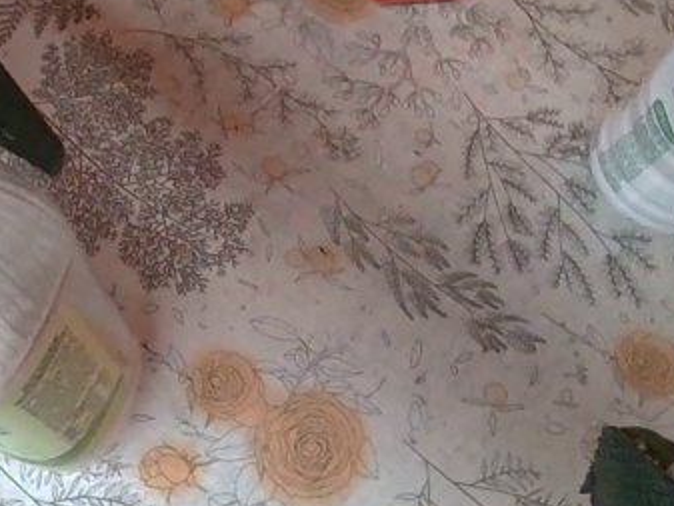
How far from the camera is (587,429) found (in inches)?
12.86

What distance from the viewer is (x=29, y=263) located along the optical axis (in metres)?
0.165

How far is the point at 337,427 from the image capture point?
31.4 centimetres

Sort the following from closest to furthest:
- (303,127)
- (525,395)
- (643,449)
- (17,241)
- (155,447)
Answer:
(643,449) < (17,241) < (155,447) < (525,395) < (303,127)

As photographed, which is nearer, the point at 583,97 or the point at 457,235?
the point at 457,235

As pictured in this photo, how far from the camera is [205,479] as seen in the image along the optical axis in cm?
30.1

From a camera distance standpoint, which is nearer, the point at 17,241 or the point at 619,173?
the point at 17,241

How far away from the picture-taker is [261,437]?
0.309 m

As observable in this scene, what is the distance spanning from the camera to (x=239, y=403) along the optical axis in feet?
1.024

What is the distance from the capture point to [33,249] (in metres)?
0.166

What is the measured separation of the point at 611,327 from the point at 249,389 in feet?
0.499

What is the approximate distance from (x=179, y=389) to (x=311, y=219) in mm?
92

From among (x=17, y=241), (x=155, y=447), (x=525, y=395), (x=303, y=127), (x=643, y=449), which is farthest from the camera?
(x=303, y=127)

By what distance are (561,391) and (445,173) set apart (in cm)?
10.3

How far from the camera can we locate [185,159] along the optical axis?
1.133ft

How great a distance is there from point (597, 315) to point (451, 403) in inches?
2.91

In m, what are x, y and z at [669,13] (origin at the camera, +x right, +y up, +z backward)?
(0.162, 0.119, -0.403)

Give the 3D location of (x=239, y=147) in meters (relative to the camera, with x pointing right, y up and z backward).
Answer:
(-0.045, 0.048, -0.350)

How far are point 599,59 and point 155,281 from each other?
23.6cm

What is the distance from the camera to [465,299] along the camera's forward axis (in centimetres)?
33.9

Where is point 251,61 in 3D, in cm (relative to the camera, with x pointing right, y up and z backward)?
(-4.1, 9.2, -36.7)

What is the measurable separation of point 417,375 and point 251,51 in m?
0.168

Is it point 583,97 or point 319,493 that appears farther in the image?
point 583,97
